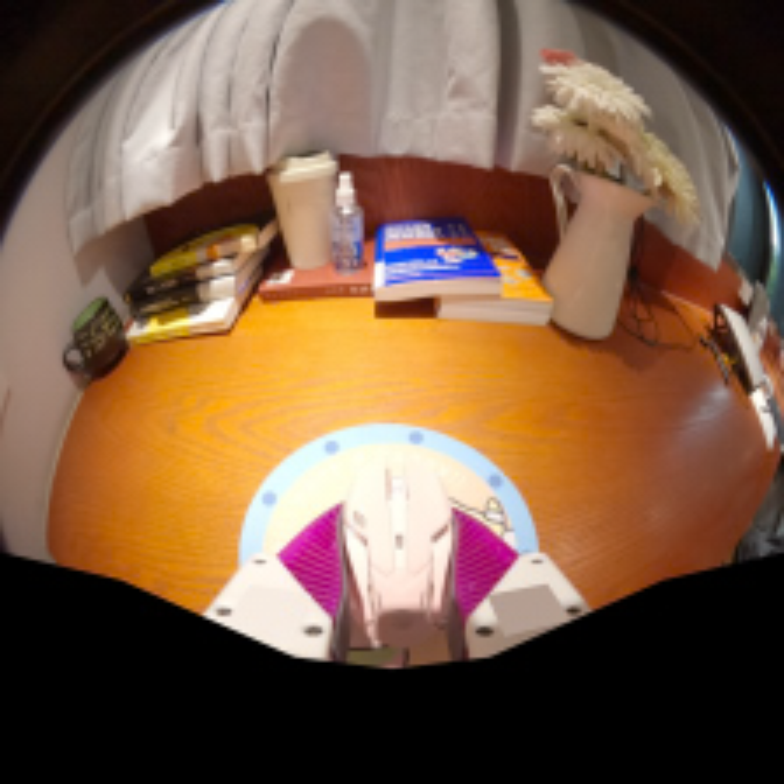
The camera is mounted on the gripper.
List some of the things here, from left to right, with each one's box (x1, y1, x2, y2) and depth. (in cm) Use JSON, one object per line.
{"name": "yellow book", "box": [150, 224, 259, 276], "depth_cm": 32.7}
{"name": "round blue placemat", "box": [238, 424, 539, 564], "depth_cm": 19.7}
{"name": "red book", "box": [259, 252, 374, 301], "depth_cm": 37.8}
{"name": "white cup with lid", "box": [266, 154, 336, 270], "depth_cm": 29.2}
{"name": "clear spray bottle", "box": [332, 172, 364, 273], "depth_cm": 32.1}
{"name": "blue book", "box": [374, 217, 504, 301], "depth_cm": 34.8}
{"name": "yellow book", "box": [438, 231, 553, 326], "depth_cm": 33.0}
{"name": "white pitcher vase", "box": [542, 164, 654, 340], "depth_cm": 29.8}
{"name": "black cable", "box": [620, 217, 700, 350], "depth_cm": 37.8}

